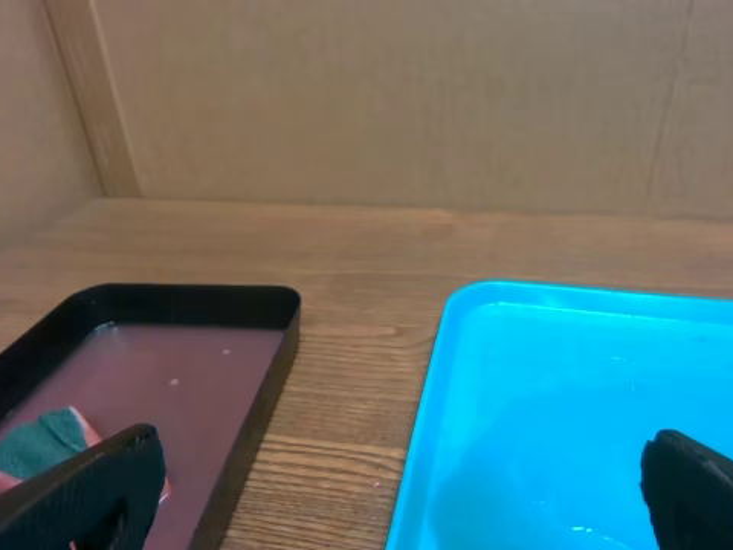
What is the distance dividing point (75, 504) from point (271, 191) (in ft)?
2.060

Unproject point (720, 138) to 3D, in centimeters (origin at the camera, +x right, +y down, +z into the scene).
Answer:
(38.8, -15.0, 51.1)

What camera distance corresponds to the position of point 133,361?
0.385 m

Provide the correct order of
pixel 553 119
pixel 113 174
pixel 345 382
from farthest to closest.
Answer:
1. pixel 113 174
2. pixel 553 119
3. pixel 345 382

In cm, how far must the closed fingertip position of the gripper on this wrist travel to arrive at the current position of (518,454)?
22.0

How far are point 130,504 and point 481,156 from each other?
0.560m

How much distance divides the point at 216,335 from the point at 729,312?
41.3 centimetres

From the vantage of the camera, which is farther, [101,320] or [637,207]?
[637,207]

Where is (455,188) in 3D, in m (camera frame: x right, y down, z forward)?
(0.112, -0.107, 0.613)

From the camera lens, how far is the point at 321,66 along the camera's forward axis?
58.4 centimetres

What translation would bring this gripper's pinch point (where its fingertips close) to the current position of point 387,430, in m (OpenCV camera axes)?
(0.007, 0.065, 0.220)

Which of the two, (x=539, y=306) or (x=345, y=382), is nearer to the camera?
(x=345, y=382)

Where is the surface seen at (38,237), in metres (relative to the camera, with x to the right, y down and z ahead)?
(-0.387, -0.044, 0.616)

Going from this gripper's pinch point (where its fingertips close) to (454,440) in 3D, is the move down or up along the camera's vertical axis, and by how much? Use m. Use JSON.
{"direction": "down", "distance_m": 0.067}

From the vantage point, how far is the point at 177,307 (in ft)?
1.348

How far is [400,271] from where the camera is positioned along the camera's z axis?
490mm

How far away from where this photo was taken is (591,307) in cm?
40.1

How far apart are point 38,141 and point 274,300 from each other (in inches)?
18.31

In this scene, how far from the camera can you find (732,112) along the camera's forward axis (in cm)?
49.7

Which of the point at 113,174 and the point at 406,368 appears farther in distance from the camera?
the point at 113,174

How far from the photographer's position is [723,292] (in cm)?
41.7

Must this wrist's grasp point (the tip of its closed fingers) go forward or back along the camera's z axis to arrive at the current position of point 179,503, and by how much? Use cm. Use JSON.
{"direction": "forward", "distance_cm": 18.1}

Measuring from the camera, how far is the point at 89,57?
25.66 inches

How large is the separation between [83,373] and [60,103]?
18.20 inches

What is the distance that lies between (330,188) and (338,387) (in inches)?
14.13

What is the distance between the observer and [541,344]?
14.55 inches

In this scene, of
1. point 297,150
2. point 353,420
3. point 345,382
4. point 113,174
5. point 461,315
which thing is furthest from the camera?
point 113,174
